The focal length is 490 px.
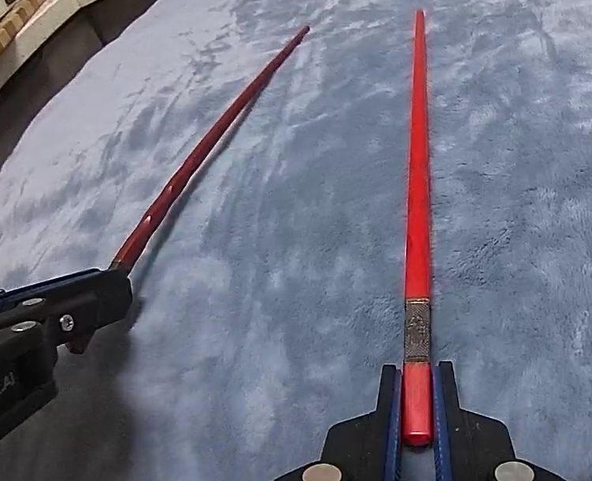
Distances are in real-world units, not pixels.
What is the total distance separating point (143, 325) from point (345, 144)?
11.0 centimetres

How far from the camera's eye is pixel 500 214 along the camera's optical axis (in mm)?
148

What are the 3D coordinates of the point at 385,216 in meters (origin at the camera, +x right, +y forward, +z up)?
(0.031, 0.167, 0.009)

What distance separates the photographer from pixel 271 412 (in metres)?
0.139

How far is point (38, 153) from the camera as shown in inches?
14.06

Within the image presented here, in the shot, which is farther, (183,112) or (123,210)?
(183,112)

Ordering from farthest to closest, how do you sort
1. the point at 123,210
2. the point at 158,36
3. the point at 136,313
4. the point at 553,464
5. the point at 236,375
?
1. the point at 158,36
2. the point at 123,210
3. the point at 136,313
4. the point at 236,375
5. the point at 553,464

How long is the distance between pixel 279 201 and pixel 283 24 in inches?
7.29

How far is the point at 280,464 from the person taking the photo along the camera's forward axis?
0.128 meters

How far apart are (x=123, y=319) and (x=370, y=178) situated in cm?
11.4

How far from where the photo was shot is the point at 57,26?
642 mm

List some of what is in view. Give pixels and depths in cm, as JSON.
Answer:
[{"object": "bright red chopstick", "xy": [416, 165], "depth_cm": 17.1}]

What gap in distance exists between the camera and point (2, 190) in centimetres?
34.8

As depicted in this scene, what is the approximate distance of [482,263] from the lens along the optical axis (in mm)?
140

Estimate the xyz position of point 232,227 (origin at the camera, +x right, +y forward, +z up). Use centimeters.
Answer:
(-2.6, 19.6, 0.5)

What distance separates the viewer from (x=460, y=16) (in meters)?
0.241

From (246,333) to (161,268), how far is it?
0.191 ft

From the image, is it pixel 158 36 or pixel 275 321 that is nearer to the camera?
pixel 275 321
